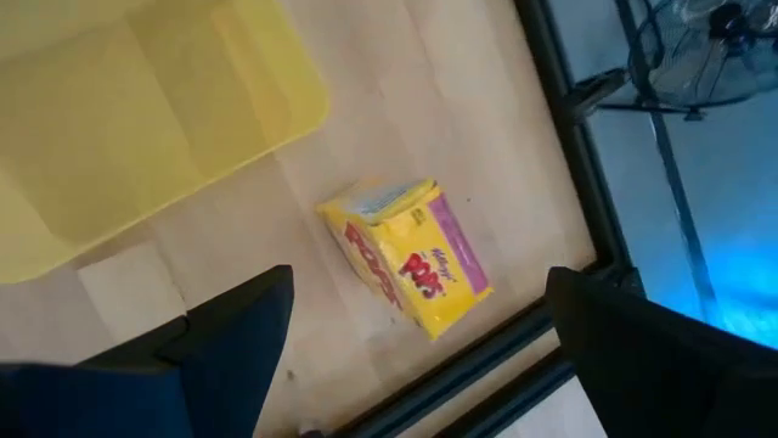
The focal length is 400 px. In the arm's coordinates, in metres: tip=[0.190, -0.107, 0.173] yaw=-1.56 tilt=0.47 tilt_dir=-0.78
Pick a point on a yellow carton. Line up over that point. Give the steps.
Yellow carton: pixel (407, 274)
Spot straight below the gripper: (313, 232)
Gap right in the picture ≈ 0.025 m
Gap up in the picture ≈ -0.011 m
Picture right, in the arm's axes = (cos(yaw), sin(yaw)) = (cos(-1.56), sin(-1.56)) = (0.011, -1.000)
Picture up, in the arm's axes = (-sin(yaw), cos(yaw)) = (1.000, 0.011)
Move = gap right × picture right + gap up × picture up = 0.025 × (0.011, -1.000) + (-0.011) × (1.000, 0.011) = (-0.011, -0.025) m
Target = tip + move = (0.190, -0.107) + (-0.011, -0.025) = (0.179, -0.132) m
Length of the move = √((-0.011)² + (-0.025)²) = 0.027 m
Lined up to begin with (within 0.02 m)? 0.027 ≥ 0.02, so no
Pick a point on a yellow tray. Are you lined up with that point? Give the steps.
Yellow tray: pixel (134, 110)
Spot straight below the gripper: (313, 232)
Gap right in the picture ≈ -0.114 m
Gap up in the picture ≈ 0.080 m
Picture right, in the arm's axes = (cos(yaw), sin(yaw)) = (cos(-1.56), sin(-1.56)) = (0.011, -1.000)
Picture up, in the arm's axes = (-sin(yaw), cos(yaw)) = (1.000, 0.011)
Move = gap right × picture right + gap up × picture up = -0.114 × (0.011, -1.000) + 0.080 × (1.000, 0.011) = (0.079, 0.115) m
Target = tip + move = (0.190, -0.107) + (0.079, 0.115) = (0.269, 0.008) m
Length of the move = √(0.079² + 0.115²) = 0.140 m
Lined up (within 0.02 m)? 0.140 ≥ 0.02, so no
